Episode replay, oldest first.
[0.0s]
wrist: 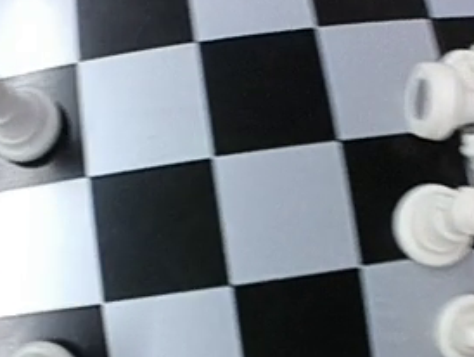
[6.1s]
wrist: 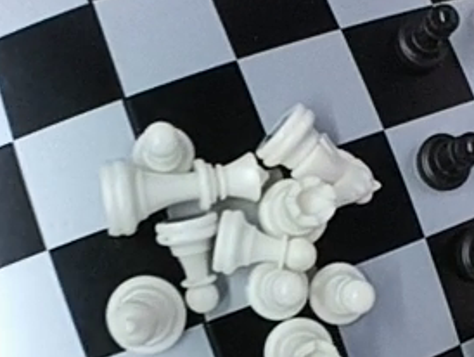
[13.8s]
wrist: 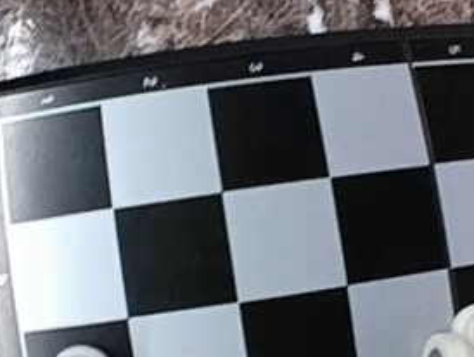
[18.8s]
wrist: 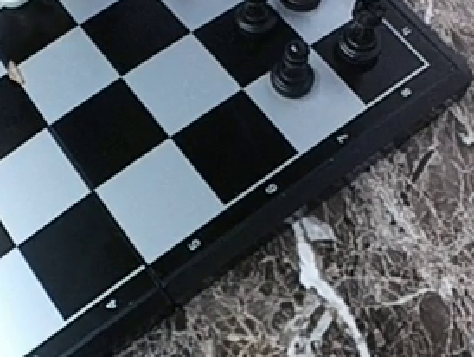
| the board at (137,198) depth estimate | 19.7 centimeters. |
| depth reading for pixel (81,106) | 21.0 centimeters. |
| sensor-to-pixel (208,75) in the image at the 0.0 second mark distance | 15.0 centimeters. |
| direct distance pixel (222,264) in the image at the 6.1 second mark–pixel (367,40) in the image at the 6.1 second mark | 7.7 centimeters. |
